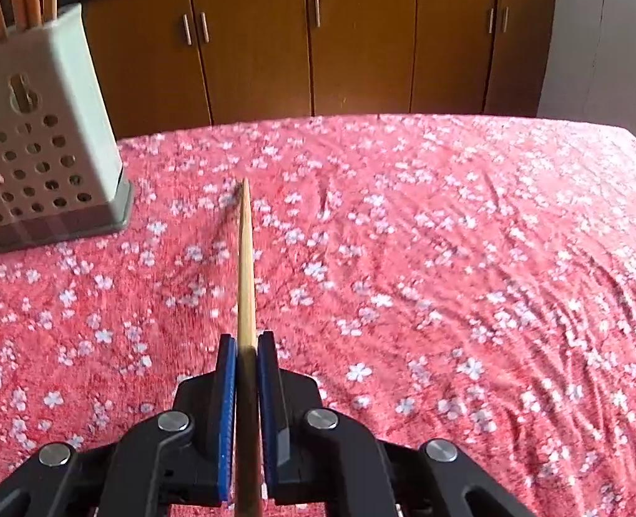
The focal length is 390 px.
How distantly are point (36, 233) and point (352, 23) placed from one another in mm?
1287

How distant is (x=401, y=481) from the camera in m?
0.066

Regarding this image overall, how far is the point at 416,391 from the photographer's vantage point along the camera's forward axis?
161 millimetres

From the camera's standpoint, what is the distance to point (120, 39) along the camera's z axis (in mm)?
990

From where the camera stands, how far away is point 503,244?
0.231 metres

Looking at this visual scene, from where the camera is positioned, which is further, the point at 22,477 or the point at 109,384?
the point at 109,384

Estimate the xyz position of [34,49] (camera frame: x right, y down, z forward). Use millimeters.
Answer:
(-132, -103, 128)

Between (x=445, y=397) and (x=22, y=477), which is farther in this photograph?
(x=445, y=397)

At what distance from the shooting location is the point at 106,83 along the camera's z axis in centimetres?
107.8

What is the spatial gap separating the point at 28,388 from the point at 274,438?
6.14 inches

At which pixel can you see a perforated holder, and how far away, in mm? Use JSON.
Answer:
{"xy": [17, 156], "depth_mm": 167}

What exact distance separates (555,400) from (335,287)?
131mm

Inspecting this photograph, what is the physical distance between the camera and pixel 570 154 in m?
0.328

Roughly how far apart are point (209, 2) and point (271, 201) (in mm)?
1117

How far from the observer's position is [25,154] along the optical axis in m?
0.168

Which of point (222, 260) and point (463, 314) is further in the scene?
point (222, 260)

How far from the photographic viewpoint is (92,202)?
20.9 centimetres

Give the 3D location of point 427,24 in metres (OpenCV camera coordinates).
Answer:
(0.448, -0.856, 1.211)

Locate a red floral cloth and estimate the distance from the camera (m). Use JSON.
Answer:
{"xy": [498, 281], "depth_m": 0.208}
